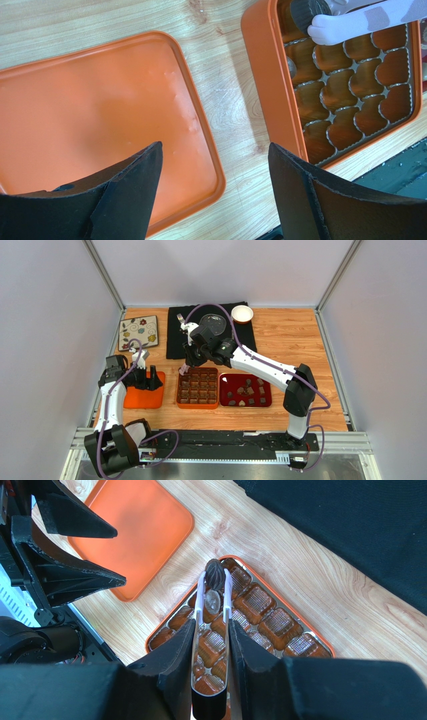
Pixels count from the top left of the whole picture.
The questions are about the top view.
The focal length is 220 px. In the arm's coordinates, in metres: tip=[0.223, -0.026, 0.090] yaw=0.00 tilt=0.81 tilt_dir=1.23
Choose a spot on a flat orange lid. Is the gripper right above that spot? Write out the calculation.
Flat orange lid: at (90, 110)
Going straight down, the gripper lands at: (190, 130)
Offset right in the picture ≈ -0.091 m
Offset up in the picture ≈ 0.023 m
Picture right, in the arm's axes = (cos(yaw), sin(yaw)) = (cos(0.00), sin(0.00)) = (1.000, 0.000)
Picture up, in the arm's axes = (-sin(yaw), cos(yaw)) = (0.000, 1.000)
Move = offset right × picture right + offset up × picture up = -0.091 × (1.000, 0.000) + 0.023 × (0.000, 1.000) = (-0.091, 0.023) m
Goal = tip + move = (0.223, -0.026) + (-0.091, 0.023) = (0.132, -0.003) m
Length of the move = √((-0.091)² + 0.023²) = 0.094 m
Lined up (within 0.02 m)? 0.094 ≥ 0.02, so no
